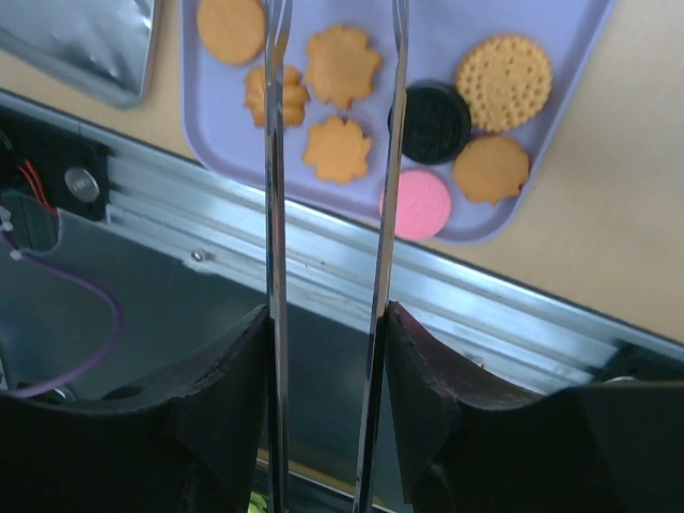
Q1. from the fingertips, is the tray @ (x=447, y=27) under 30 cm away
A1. yes

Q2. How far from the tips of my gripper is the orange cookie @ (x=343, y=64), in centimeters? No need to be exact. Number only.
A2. 15

